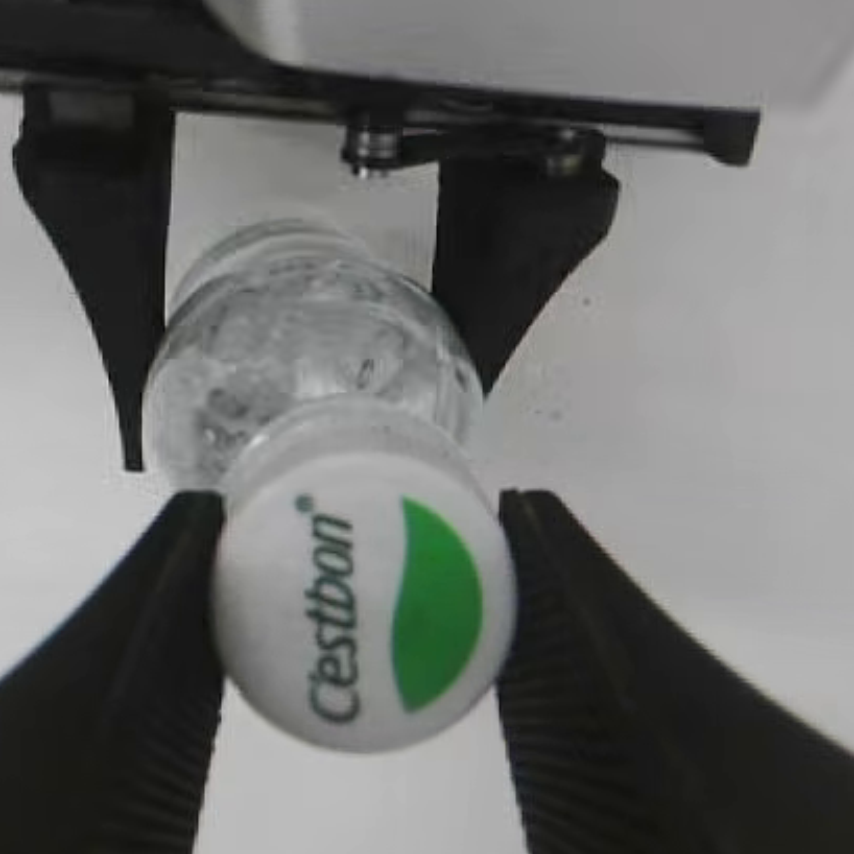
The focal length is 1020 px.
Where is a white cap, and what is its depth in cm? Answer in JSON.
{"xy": [362, 585], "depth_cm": 9.5}
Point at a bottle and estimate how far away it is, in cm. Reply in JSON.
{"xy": [358, 502], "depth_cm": 9.5}
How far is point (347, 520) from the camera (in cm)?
9.5
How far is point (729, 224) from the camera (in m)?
0.282
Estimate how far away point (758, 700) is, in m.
0.078
